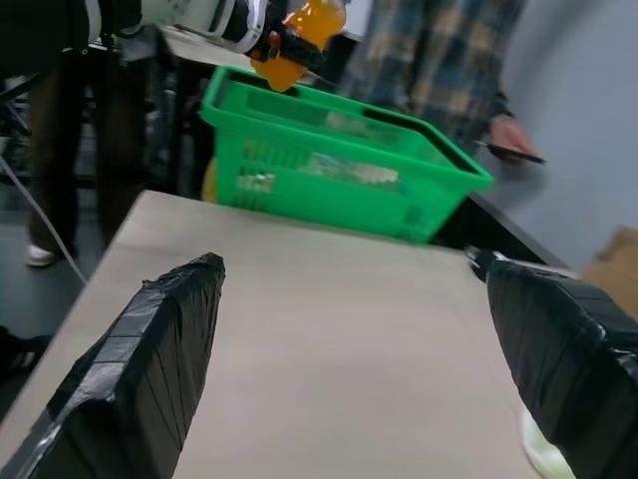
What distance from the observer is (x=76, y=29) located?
266mm

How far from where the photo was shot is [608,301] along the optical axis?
6.9cm

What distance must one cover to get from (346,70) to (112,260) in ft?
2.267

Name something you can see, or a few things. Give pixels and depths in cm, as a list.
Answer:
- person (439, 60): 85.2 cm

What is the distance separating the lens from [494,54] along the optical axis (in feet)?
2.889

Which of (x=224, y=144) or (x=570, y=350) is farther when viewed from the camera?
(x=224, y=144)

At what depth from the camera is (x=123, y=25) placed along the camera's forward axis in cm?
29.8

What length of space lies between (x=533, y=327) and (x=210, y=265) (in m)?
0.074

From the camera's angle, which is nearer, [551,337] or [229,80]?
[551,337]

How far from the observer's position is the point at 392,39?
0.802 meters

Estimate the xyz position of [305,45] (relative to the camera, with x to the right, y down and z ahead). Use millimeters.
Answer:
(-15, -221, 438)

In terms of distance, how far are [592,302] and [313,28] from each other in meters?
0.457

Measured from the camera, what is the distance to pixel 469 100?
904mm

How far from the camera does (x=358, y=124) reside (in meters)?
0.765

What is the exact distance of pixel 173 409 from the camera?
70 millimetres

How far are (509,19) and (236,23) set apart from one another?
2.488 ft

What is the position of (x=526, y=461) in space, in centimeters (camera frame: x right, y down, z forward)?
(16.1, 17.1, 30.1)

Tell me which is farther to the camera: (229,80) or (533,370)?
(229,80)
